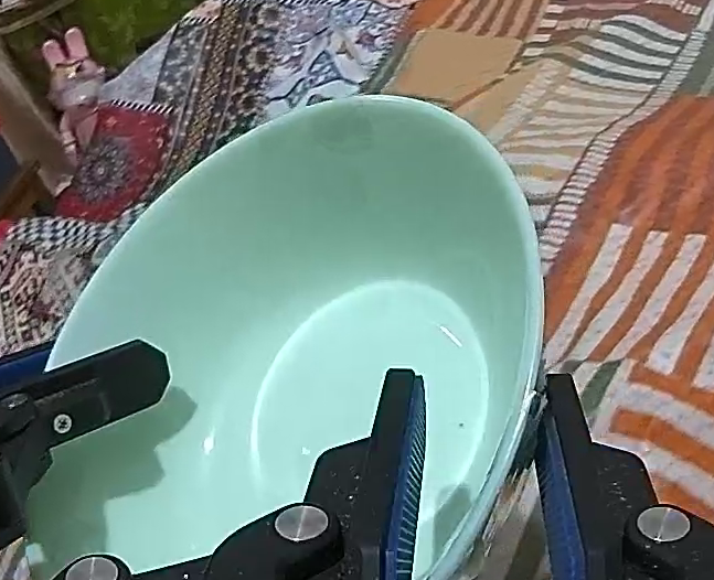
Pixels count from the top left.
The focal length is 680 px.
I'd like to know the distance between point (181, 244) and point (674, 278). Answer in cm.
25.5 cm
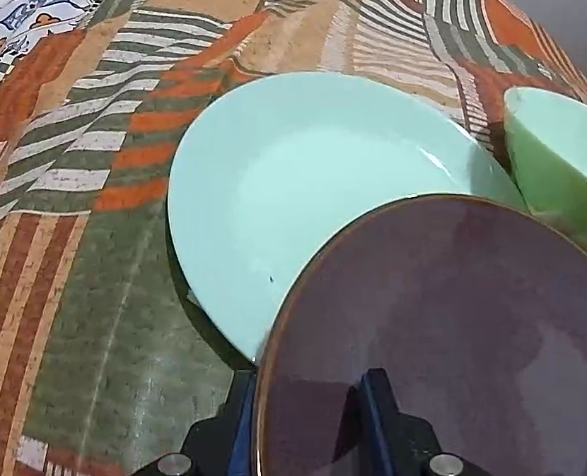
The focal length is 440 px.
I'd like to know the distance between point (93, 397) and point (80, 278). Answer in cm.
5.4 cm
